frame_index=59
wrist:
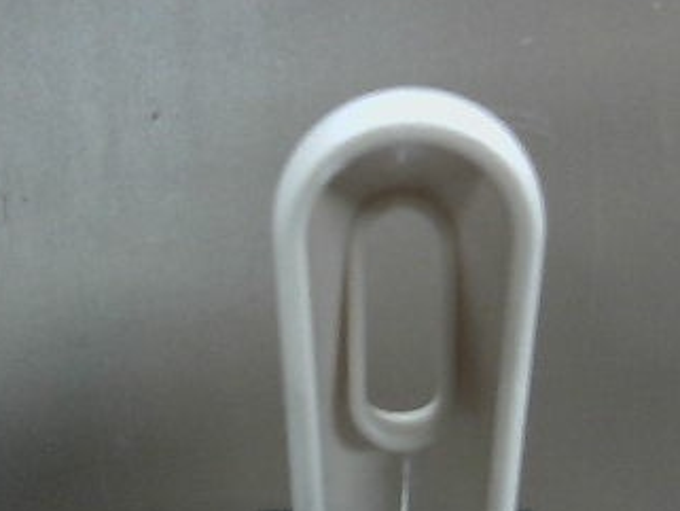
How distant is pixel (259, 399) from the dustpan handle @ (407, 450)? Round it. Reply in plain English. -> Close to 3 inches.
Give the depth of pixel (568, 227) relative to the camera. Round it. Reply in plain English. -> Maybe 9 inches.
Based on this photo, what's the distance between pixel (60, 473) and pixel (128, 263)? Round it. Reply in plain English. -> ~2 inches
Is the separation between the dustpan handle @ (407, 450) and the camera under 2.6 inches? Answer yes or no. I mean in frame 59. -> no
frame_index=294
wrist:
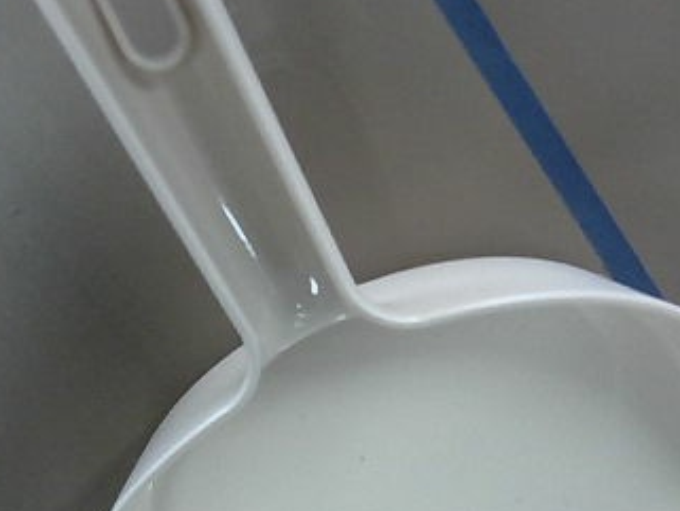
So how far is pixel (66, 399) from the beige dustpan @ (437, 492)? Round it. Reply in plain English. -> Roughly 5 inches.
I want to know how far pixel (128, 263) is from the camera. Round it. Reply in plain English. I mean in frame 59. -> The camera is 9 inches from pixel (128, 263).
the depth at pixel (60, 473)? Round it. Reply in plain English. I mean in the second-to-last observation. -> It's about 9 inches away.
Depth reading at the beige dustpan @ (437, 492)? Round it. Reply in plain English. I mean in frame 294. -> Approximately 13 inches.
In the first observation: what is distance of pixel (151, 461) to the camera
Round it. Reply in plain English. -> I'd estimate 9 inches.
